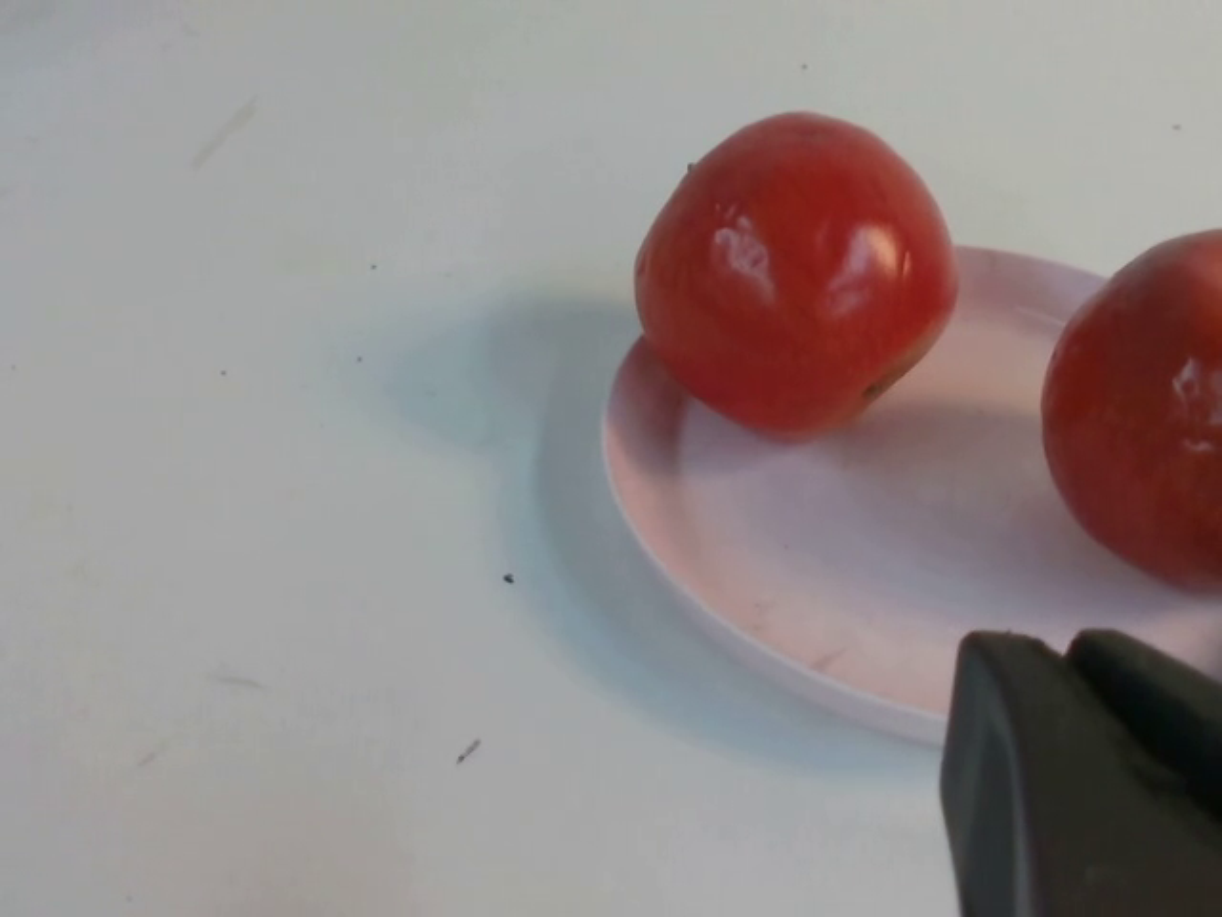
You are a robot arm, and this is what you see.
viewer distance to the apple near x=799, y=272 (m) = 0.27
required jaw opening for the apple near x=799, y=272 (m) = 0.08
